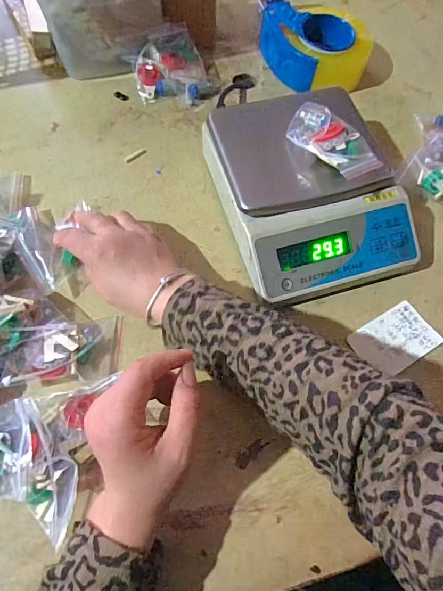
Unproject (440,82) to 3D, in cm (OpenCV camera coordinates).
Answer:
(33.9, -33.0, 60.8)

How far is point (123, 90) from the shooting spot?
22.56 inches

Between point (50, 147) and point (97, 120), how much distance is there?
78mm

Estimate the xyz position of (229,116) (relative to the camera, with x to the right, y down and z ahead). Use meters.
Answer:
(0.010, -0.237, 0.519)

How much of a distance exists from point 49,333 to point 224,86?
0.435 m

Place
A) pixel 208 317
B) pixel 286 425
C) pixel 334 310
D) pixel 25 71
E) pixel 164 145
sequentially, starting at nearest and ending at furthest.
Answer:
pixel 286 425 < pixel 208 317 < pixel 334 310 < pixel 164 145 < pixel 25 71

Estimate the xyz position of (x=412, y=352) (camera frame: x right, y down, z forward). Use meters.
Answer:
(0.203, 0.061, 0.416)

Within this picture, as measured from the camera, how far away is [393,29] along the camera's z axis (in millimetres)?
674

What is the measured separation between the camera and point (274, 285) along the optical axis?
411mm

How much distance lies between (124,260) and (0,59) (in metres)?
0.467

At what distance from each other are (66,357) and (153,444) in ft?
0.507

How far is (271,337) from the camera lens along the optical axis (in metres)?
0.314

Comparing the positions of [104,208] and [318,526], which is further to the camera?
[104,208]

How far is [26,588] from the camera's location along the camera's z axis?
318 millimetres

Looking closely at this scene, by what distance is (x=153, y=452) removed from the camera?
270mm

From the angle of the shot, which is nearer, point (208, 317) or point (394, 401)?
point (394, 401)

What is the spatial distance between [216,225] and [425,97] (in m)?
0.391

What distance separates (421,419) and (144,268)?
0.264m

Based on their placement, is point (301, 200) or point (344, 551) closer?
point (344, 551)

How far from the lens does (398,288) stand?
17.84 inches

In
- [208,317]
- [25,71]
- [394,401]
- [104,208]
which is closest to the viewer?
[394,401]

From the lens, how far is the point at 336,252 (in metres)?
0.430

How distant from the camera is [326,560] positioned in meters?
0.337
